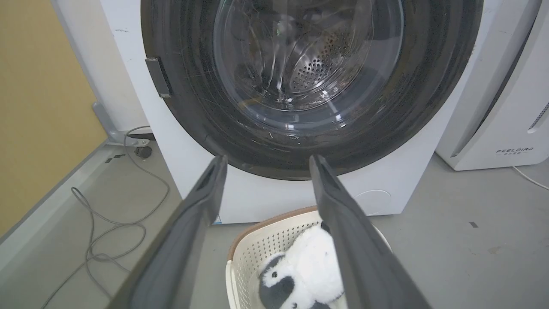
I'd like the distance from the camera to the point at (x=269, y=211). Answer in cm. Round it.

About 58 centimetres from the camera.

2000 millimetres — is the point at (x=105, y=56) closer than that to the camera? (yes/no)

yes

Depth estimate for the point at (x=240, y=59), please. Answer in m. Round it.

Its depth is about 0.37 metres.

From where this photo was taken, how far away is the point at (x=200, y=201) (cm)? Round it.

Looks like 8 centimetres.

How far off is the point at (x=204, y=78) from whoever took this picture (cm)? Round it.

35 centimetres.

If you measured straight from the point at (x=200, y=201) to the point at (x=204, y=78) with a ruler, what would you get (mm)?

I get 318 millimetres.

